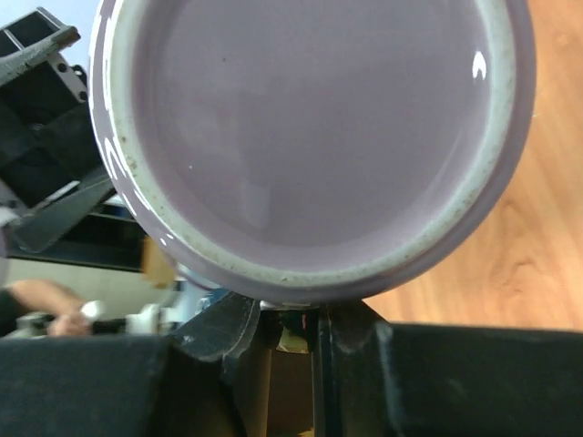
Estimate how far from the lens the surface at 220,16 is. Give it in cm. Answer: around 8.4 centimeters
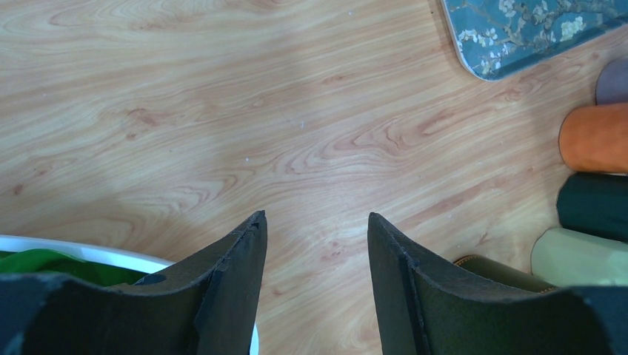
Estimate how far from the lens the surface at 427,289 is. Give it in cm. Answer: around 7.0 centimeters
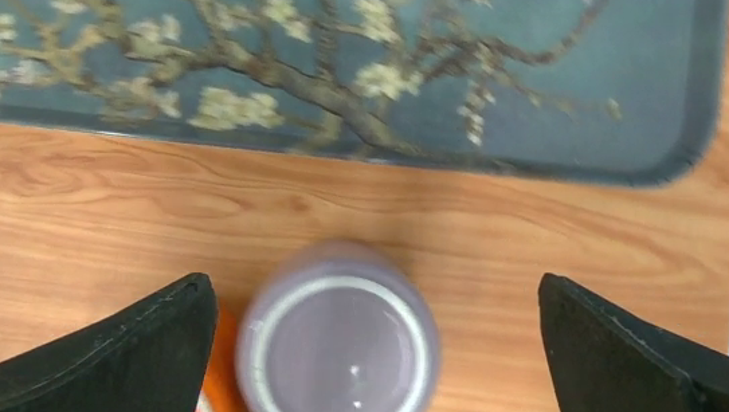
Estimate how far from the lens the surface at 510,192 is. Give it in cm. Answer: around 32.1 centimeters
